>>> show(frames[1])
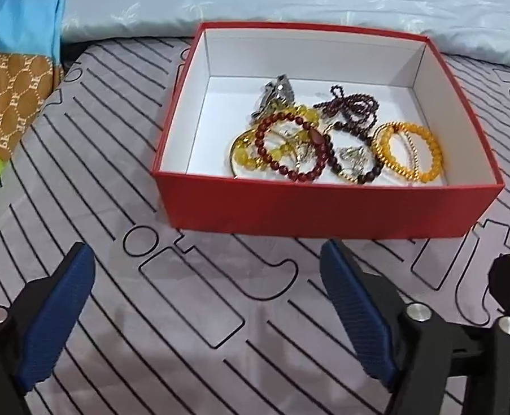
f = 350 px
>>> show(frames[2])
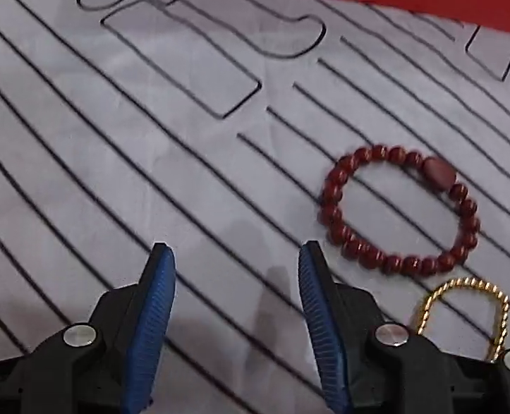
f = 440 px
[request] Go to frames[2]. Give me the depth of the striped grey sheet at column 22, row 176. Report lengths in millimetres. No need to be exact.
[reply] about 143 mm
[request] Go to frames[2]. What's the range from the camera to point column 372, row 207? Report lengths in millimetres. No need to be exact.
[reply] about 162 mm
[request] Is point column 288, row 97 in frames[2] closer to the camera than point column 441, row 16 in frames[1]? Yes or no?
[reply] yes
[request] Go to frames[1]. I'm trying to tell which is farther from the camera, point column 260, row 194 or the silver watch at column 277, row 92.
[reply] the silver watch at column 277, row 92
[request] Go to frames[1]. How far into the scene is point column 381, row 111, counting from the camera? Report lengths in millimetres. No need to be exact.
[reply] about 311 mm
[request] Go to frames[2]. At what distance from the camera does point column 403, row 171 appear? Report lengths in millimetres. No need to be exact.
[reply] about 171 mm
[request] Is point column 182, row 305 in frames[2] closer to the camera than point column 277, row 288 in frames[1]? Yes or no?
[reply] yes
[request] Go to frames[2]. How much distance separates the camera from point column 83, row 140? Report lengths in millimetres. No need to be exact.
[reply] about 152 mm
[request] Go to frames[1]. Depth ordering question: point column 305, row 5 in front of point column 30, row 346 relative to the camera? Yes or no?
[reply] no
